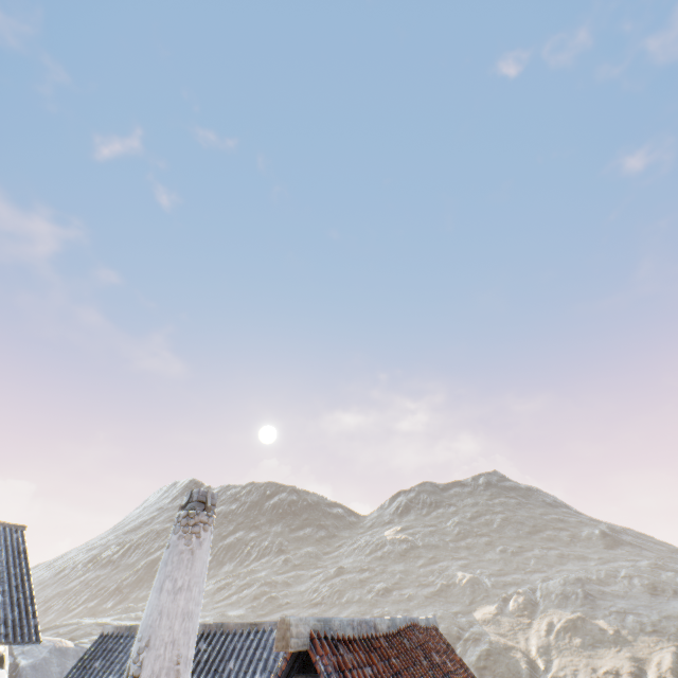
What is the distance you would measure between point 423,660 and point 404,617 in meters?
0.96

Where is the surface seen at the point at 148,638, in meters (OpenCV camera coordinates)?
(-2.89, 4.56, 5.16)

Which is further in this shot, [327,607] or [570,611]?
[327,607]

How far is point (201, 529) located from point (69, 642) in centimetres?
3496

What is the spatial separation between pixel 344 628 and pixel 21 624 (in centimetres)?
992

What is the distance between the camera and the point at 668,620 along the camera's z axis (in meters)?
36.3

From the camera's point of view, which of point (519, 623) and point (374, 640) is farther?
point (519, 623)

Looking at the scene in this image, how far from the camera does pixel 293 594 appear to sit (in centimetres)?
5850

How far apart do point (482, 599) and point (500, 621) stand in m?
7.25

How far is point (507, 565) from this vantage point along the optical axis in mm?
60562

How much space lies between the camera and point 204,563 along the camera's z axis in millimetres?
6074

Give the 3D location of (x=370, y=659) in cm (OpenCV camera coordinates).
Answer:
(48, 497, 526)

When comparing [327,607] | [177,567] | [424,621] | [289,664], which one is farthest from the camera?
[327,607]

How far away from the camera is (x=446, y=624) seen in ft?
136

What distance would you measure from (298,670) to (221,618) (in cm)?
5868

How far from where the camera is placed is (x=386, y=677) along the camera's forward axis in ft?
16.8

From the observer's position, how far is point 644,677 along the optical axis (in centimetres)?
2866

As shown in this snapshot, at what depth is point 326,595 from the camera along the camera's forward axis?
54875 millimetres

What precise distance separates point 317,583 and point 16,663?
47361 millimetres

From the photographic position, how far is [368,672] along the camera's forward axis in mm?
4887

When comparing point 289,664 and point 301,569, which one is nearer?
point 289,664

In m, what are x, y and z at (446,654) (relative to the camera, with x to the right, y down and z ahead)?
(2.69, 7.90, 8.49)

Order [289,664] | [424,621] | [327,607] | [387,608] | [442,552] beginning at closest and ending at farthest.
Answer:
1. [289,664]
2. [424,621]
3. [387,608]
4. [327,607]
5. [442,552]
